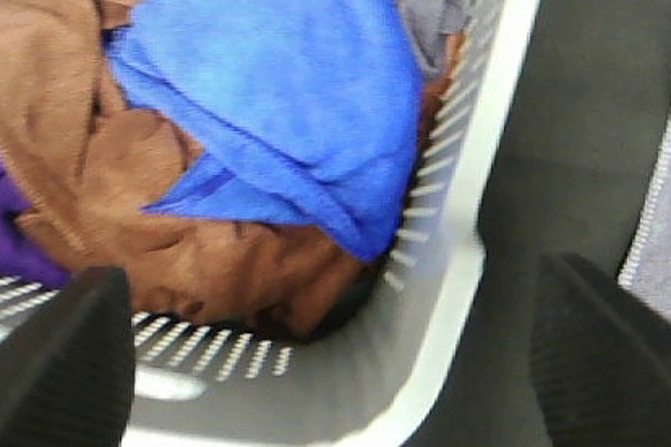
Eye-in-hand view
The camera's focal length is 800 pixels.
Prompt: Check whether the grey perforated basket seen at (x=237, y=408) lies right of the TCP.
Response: No

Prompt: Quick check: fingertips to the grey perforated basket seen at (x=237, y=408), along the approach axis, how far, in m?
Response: 0.119

